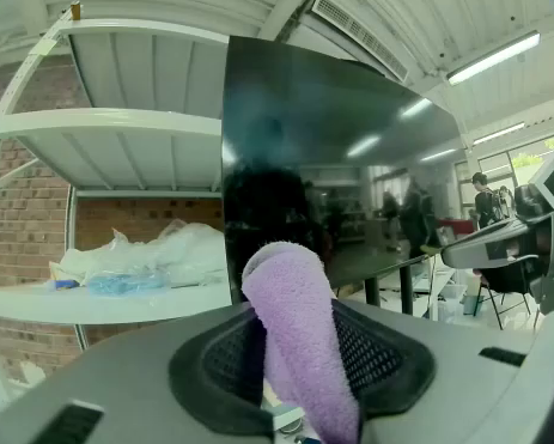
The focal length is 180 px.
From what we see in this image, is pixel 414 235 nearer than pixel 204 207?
Yes

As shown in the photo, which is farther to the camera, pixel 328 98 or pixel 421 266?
pixel 421 266

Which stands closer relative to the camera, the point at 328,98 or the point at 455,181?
the point at 328,98

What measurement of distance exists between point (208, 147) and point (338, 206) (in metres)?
0.410

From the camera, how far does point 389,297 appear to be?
117.4cm

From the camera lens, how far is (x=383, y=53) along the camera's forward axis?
1122 mm

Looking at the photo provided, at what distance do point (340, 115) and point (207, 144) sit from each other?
15.22 inches

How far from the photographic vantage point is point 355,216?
1.417ft

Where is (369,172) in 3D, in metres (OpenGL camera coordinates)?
(0.254, 0.137, -0.453)

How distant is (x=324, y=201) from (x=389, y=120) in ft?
1.371

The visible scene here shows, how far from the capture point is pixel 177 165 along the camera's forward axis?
2.080 ft

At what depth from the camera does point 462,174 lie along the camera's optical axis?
2.143 feet

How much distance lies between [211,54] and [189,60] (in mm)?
92

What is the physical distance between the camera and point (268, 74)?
0.388 metres

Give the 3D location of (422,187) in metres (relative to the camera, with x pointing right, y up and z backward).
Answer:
(0.525, 0.124, -0.526)

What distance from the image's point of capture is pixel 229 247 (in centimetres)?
34.9

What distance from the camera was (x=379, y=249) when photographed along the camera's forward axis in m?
0.450
